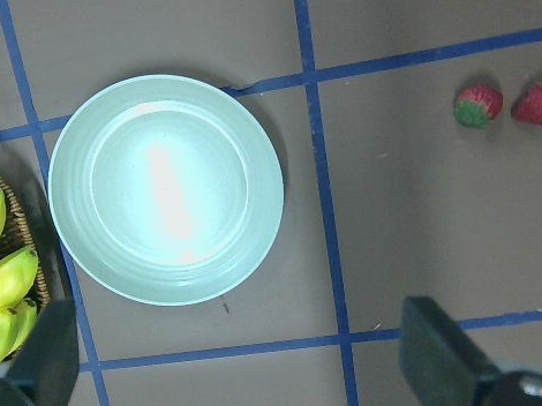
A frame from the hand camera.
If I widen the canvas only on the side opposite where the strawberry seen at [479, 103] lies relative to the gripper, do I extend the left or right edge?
left
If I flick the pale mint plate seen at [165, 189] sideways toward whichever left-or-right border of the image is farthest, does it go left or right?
right
